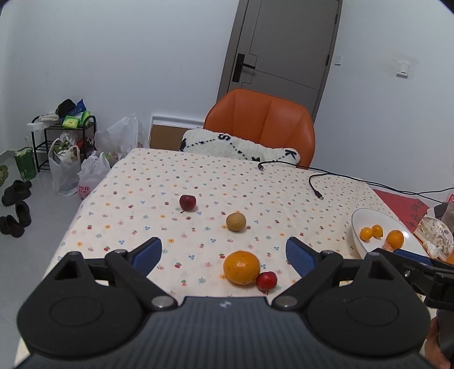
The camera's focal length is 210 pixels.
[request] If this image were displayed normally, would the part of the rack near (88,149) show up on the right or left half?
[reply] Left.
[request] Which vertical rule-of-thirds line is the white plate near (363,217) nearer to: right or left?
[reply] Right.
